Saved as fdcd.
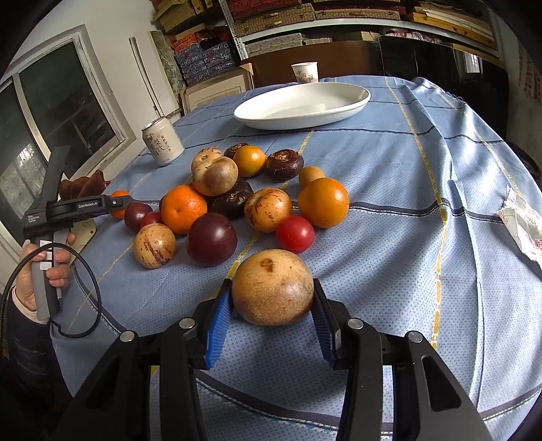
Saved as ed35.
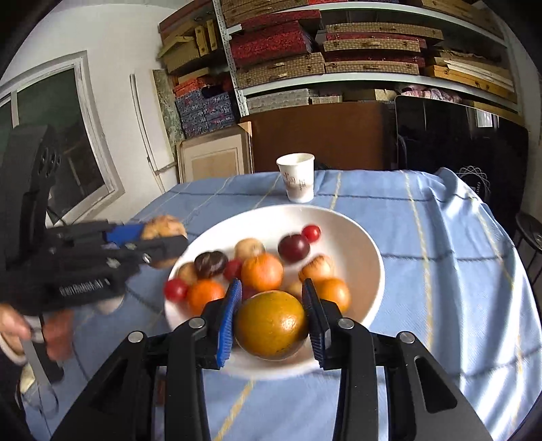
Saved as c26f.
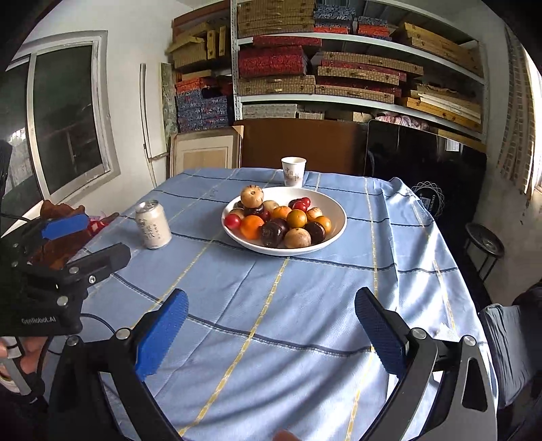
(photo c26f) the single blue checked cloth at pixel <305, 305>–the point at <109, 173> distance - 1587 mm
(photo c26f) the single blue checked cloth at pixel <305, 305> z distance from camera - 281 mm
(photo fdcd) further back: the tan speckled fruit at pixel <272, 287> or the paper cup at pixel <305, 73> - the paper cup
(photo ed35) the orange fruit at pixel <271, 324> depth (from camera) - 82 mm
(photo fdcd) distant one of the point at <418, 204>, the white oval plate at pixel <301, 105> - the white oval plate at pixel <301, 105>
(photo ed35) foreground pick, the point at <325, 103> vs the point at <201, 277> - the point at <201, 277>
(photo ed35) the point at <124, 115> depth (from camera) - 1010 mm
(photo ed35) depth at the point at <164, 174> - 1433 mm
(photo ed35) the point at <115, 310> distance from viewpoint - 252 mm
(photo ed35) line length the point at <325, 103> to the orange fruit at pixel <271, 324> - 1193 mm
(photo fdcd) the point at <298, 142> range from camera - 269 mm
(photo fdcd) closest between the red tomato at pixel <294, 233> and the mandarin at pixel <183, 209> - the red tomato
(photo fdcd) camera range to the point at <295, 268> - 105 mm
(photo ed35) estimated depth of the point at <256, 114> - 1157 mm
